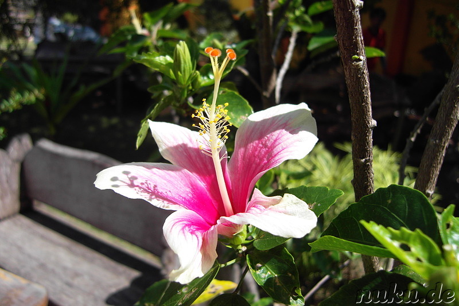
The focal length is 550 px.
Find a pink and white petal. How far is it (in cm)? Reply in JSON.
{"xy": [159, 186], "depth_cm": 30.5}
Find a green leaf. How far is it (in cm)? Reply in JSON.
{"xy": [385, 215], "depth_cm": 26.3}
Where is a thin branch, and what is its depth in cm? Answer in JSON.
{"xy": [415, 134], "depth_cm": 34.3}
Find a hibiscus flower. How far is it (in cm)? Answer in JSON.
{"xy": [218, 179], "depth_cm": 31.1}
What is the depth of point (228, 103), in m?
0.336
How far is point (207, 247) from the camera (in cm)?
27.9
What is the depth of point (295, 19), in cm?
47.8
